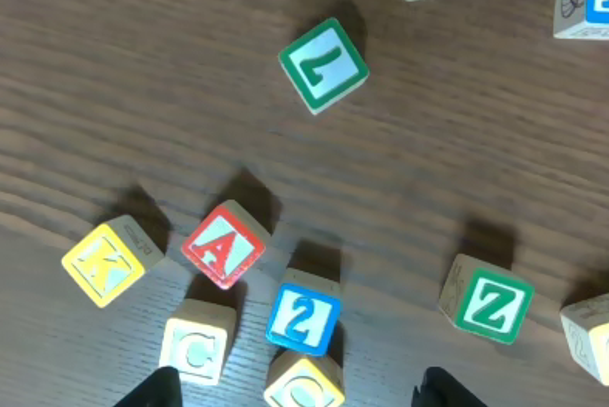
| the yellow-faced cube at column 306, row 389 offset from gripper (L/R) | Right: 0.7 centimeters |
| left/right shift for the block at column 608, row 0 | Right: 13.2 centimeters |
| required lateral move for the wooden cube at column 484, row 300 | Right |
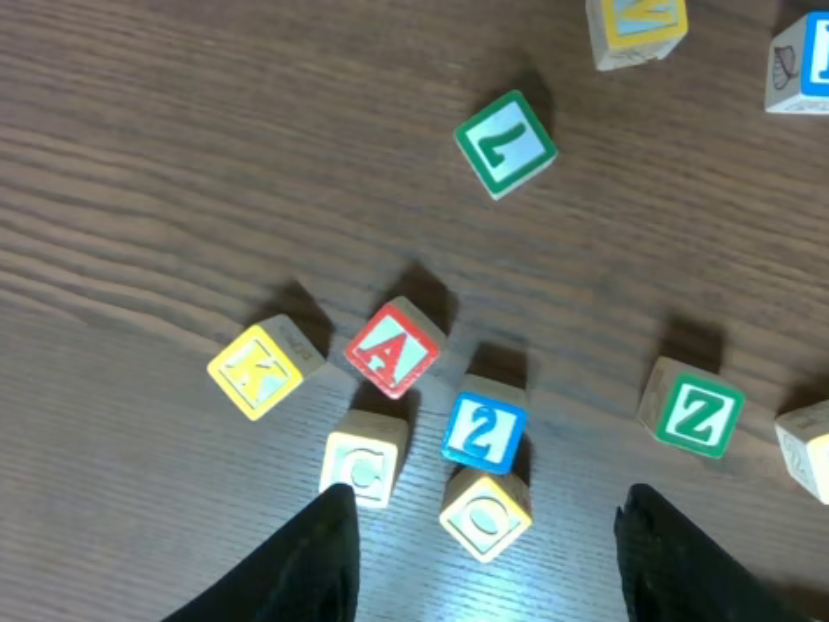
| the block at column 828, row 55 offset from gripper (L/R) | Right: 12.8 centimeters |
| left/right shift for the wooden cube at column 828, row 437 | Right: 14.0 centimeters |
